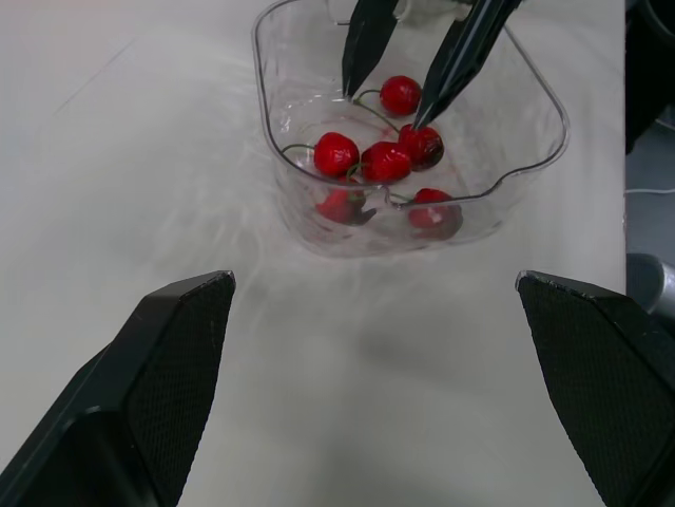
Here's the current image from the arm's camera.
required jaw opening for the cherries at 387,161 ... 3.1 cm
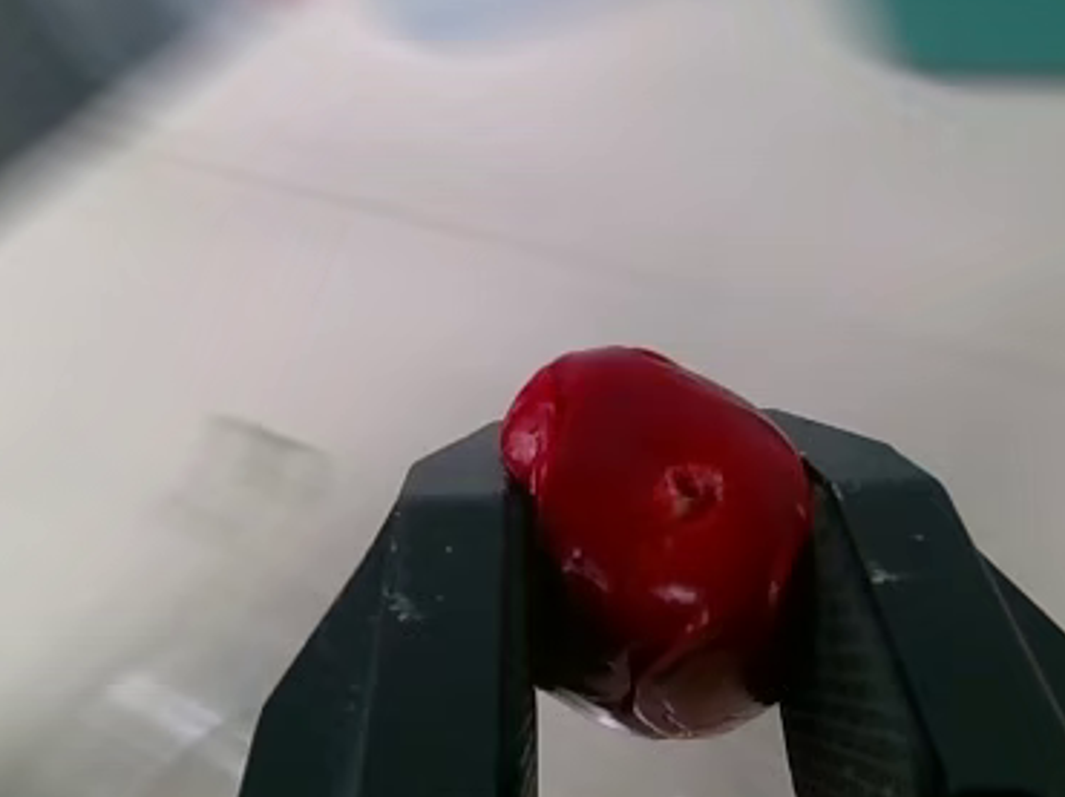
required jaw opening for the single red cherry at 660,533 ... 1.8 cm
